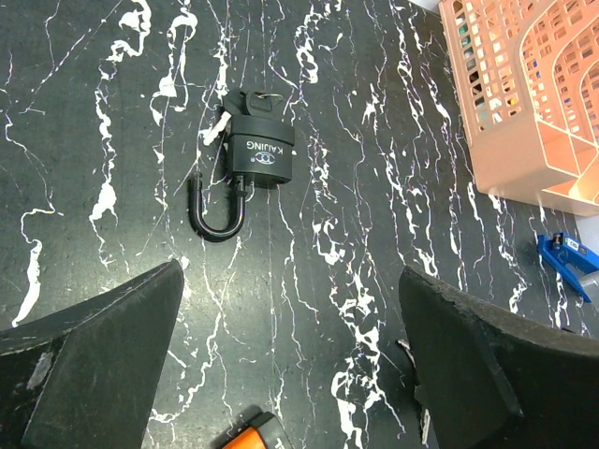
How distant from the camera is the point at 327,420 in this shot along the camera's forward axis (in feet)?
0.955

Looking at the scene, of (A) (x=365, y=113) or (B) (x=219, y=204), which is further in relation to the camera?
(A) (x=365, y=113)

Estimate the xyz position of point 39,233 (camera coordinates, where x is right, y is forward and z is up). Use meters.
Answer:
(-0.157, 0.225, -0.004)

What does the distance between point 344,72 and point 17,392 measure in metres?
0.418

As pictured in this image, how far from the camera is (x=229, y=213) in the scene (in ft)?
0.965

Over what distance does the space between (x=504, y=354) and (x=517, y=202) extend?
54.5cm

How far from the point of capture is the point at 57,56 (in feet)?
0.843

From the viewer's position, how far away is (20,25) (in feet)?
0.821

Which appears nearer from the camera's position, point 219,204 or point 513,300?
point 219,204

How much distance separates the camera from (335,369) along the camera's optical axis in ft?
1.005

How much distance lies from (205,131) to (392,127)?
23.1 centimetres

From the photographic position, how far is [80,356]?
0.079 metres

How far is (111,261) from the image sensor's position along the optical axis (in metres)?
0.241

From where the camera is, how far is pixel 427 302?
0.117 m

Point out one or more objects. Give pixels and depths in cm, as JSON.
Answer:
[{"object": "marbled table", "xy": [374, 234], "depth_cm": 37.0}]

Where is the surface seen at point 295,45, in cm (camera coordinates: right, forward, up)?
(0.3, 38.3, 19.0)

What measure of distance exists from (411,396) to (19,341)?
1.131ft

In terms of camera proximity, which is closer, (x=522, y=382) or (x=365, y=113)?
(x=522, y=382)
